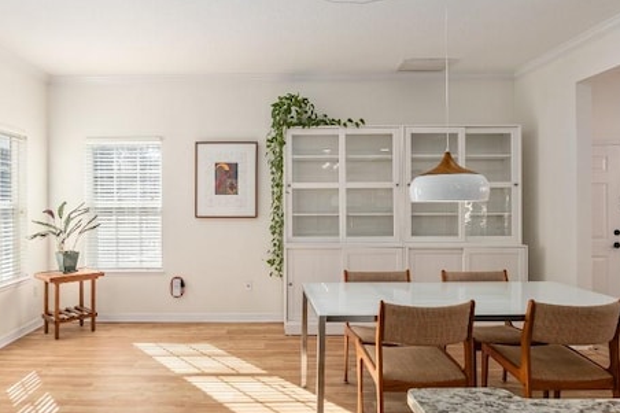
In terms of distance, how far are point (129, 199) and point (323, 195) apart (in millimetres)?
2163

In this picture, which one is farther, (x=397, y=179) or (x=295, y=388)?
(x=397, y=179)

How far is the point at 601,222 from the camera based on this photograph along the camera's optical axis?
517 cm

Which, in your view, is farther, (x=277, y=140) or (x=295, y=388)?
(x=277, y=140)

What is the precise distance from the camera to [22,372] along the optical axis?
3.32 meters

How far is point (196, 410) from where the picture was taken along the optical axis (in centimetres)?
281

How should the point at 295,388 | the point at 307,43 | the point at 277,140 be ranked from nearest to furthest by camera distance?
the point at 295,388
the point at 307,43
the point at 277,140

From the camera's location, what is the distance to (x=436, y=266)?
4760mm

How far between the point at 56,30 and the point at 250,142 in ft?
7.14

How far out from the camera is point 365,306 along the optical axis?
2544 millimetres

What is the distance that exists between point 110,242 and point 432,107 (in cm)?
393

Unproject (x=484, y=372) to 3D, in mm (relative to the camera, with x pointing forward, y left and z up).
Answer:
(3111, -1132, -1089)

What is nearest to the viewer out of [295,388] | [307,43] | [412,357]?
[412,357]

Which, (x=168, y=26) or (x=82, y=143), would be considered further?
(x=82, y=143)

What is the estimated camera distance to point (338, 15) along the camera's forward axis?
3.44 metres

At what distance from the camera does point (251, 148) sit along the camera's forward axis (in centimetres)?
496

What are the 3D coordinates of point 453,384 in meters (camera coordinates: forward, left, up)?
(2.36, -0.71, -0.89)

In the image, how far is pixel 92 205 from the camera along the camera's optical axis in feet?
15.8

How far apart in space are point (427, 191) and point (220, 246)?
292cm

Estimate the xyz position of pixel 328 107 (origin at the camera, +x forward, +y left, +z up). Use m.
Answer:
(5.08, -0.19, 1.11)

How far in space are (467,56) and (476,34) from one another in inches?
23.8

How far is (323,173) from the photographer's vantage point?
15.9ft

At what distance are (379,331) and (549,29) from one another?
10.3ft
